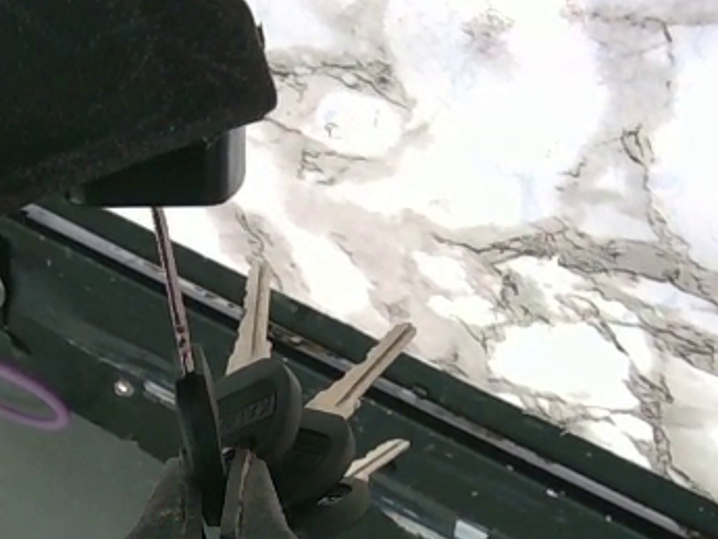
(1) Where along the depth axis is point x=417, y=373, counting from the camera? I need it in cm. Return JSON.
Solution: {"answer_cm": 37.1}
(2) How far are point x=558, y=306 and point x=144, y=423 from each other? I need it in cm. Return JSON.
Solution: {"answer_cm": 25.9}
(3) Distance from point x=261, y=242 to point x=26, y=454? I need it in cm. Return JSON.
Solution: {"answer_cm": 29.9}
(4) Where along the depth axis is point x=558, y=306, counting from the camera? I need it in cm. Return JSON.
Solution: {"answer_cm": 32.4}
(5) Depth estimate for point x=444, y=431, please. I need it in cm. Return JSON.
Solution: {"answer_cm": 38.5}
